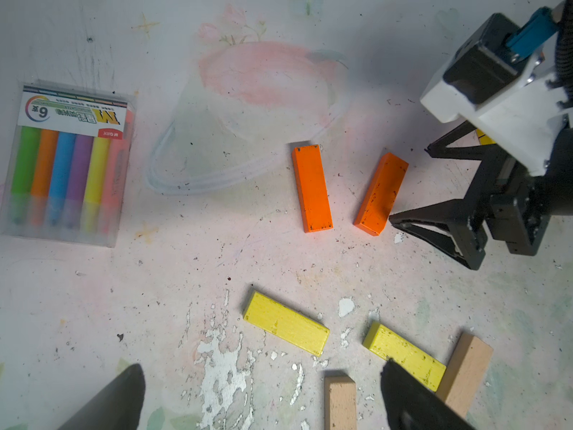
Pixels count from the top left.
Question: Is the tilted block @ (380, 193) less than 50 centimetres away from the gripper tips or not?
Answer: Yep.

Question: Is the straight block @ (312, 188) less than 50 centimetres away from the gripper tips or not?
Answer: Yep.

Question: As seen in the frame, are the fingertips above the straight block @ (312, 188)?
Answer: Nope.

